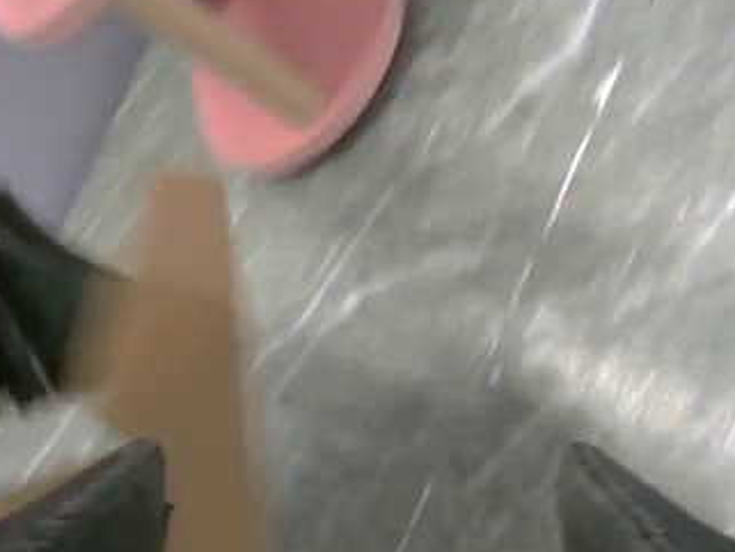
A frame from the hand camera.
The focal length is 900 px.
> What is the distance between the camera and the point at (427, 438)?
47.3 cm
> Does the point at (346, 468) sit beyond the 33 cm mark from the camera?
yes
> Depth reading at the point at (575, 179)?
47.1 cm
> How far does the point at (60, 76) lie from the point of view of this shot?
83.9 cm
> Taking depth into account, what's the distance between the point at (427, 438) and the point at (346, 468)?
5.6 cm
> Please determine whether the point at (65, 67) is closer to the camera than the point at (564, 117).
no
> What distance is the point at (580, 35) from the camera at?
50.5 cm
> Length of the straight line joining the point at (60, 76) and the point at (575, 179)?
54.9 cm
